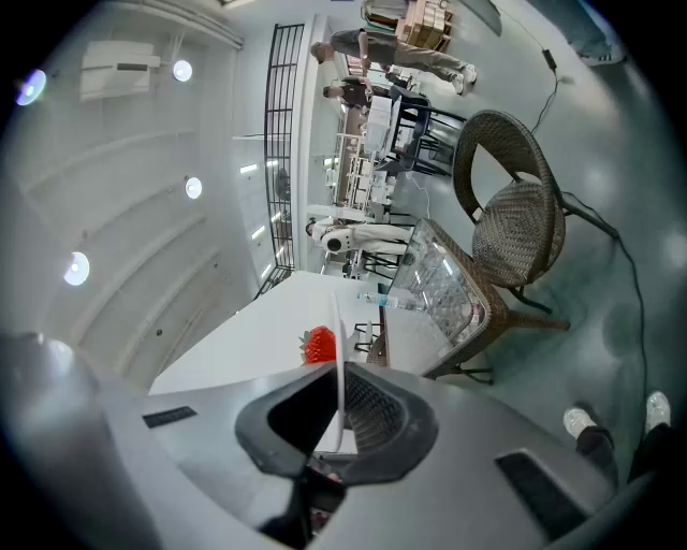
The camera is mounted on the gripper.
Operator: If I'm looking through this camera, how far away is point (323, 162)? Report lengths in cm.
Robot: approx. 433.4 centimetres
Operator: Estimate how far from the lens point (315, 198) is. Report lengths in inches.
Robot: approx. 174.4 inches
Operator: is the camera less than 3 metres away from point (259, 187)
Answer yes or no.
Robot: no
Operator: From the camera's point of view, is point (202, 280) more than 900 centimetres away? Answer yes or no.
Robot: no
